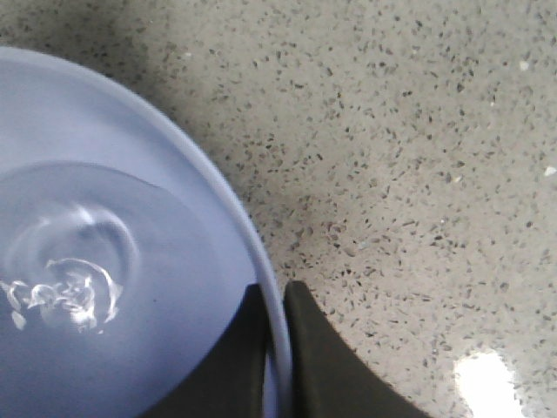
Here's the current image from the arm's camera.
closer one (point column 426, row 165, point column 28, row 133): point column 28, row 133
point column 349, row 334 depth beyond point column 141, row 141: 25 mm
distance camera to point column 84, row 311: 160 mm
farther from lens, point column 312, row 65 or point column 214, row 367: point column 312, row 65
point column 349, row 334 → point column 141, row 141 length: 103 mm
